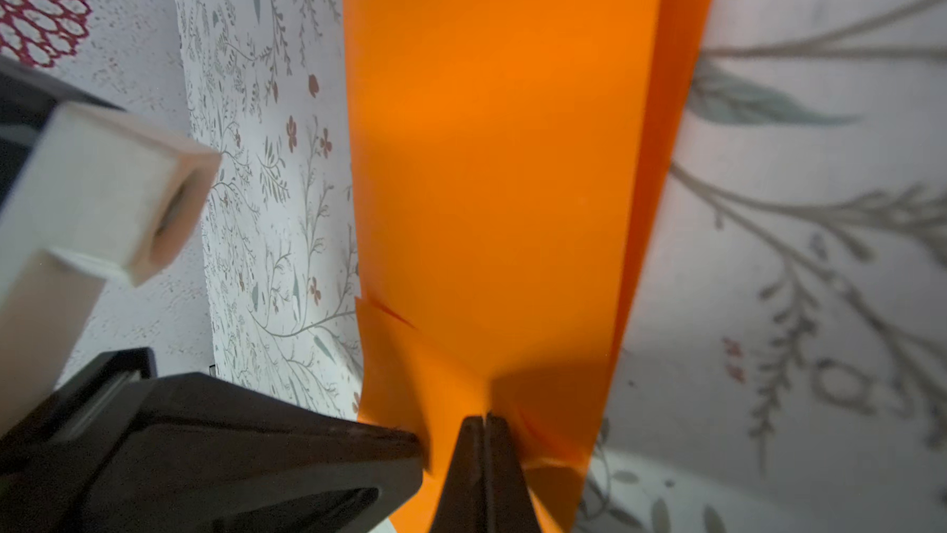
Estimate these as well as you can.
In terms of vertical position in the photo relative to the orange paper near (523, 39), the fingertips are further down.
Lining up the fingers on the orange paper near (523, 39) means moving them 9 millimeters right and 88 millimeters up.
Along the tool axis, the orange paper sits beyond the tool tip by 22 millimeters.
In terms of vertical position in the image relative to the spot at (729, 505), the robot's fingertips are further up.
